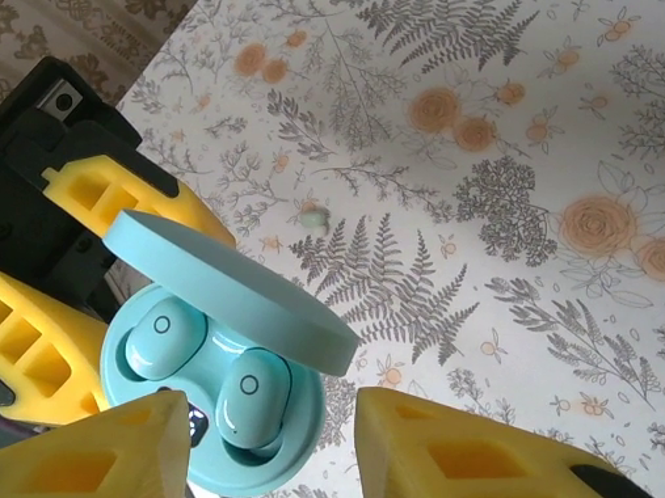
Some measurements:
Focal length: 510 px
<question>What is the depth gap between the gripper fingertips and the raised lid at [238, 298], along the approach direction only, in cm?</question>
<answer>About 0.6 cm.</answer>
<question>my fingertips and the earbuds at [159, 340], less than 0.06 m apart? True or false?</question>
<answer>True.</answer>
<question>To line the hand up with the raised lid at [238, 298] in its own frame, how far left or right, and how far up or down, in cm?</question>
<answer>0.6 cm left, 2.1 cm up.</answer>
